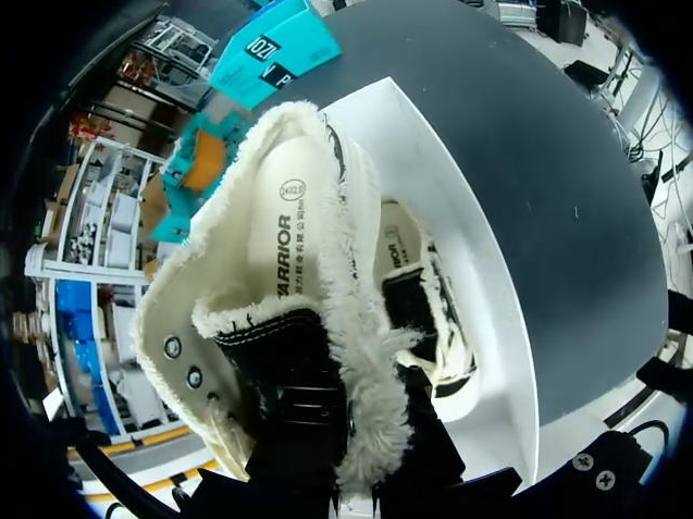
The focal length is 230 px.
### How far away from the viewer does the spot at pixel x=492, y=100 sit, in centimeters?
23.2 cm

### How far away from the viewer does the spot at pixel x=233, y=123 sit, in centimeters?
166.8 cm

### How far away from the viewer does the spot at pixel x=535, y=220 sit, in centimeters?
20.3 cm

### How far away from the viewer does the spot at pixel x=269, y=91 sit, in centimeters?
44.1 cm

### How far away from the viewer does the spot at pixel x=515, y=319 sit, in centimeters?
20.4 cm

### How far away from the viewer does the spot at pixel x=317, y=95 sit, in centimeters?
38.1 cm

